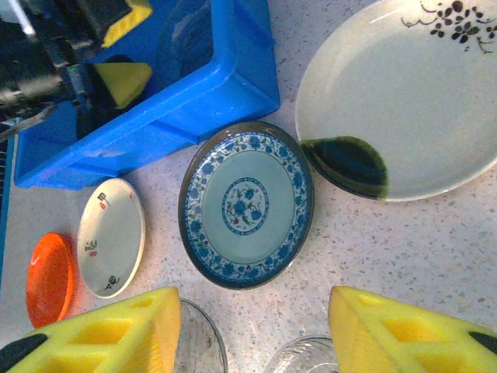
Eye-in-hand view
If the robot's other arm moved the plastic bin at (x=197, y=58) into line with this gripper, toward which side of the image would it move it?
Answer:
right
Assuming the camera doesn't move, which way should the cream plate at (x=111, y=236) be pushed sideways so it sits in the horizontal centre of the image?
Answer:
right
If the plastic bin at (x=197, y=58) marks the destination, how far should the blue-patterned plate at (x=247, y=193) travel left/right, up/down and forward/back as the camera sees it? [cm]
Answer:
left by 5.8 centimetres, up by 15.4 centimetres, forward by 6.3 centimetres
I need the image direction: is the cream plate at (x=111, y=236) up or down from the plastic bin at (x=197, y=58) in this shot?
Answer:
down
